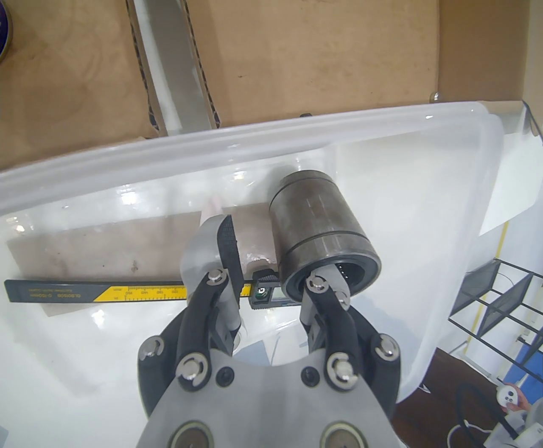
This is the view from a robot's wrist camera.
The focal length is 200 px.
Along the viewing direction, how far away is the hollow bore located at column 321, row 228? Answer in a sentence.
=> In this image, the depth of the hollow bore located at column 321, row 228 is roughly 10.1 cm.
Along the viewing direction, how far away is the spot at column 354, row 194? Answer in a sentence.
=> In this image, the depth of the spot at column 354, row 194 is roughly 18.4 cm.
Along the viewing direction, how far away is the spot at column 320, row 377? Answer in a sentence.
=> In this image, the depth of the spot at column 320, row 377 is roughly 5.8 cm.
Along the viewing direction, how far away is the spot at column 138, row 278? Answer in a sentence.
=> In this image, the depth of the spot at column 138, row 278 is roughly 14.4 cm.
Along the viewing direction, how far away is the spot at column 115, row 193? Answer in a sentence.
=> In this image, the depth of the spot at column 115, row 193 is roughly 12.2 cm.
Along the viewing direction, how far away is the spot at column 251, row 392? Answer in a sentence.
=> In this image, the depth of the spot at column 251, row 392 is roughly 5.5 cm.
